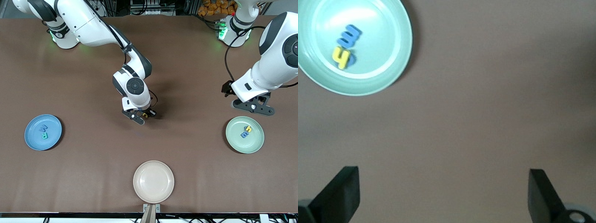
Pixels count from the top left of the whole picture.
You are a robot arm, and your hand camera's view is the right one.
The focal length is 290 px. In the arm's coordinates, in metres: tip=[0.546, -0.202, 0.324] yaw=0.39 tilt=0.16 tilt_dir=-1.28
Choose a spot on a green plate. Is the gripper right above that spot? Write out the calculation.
Green plate: pixel (394, 52)
Where the gripper would land: (459, 63)
Gap right in the image ≈ -0.106 m
Gap up in the image ≈ 0.022 m
Image right, in the arm's axes = (cos(yaw), sin(yaw)) = (cos(0.39), sin(0.39)) = (0.925, 0.380)
Image up, in the arm's axes = (-sin(yaw), cos(yaw)) = (-0.380, 0.925)
Move = gap right * image right + gap up * image up = -0.106 * (0.925, 0.380) + 0.022 * (-0.380, 0.925) = (-0.106, -0.020) m
Target = tip + move = (0.546, -0.202) + (-0.106, -0.020) = (0.440, -0.222) m
Length of the move = sqrt((-0.106)^2 + (-0.020)^2) = 0.108 m
Lined up (within 0.02 m)? 0.108 >= 0.02, so no
